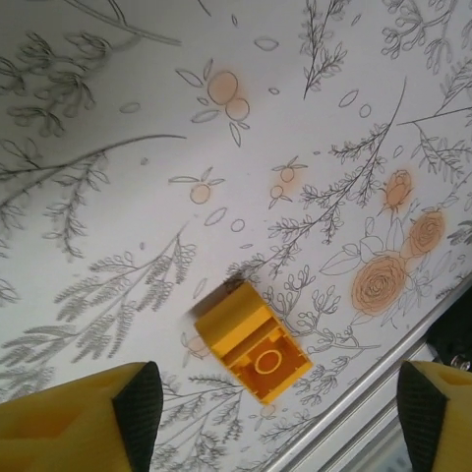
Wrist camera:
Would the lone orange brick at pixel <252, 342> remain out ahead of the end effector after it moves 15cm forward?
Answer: No.
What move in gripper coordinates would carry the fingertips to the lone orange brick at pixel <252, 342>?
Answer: Left 1.0cm / down 4.3cm / forward 6.2cm.
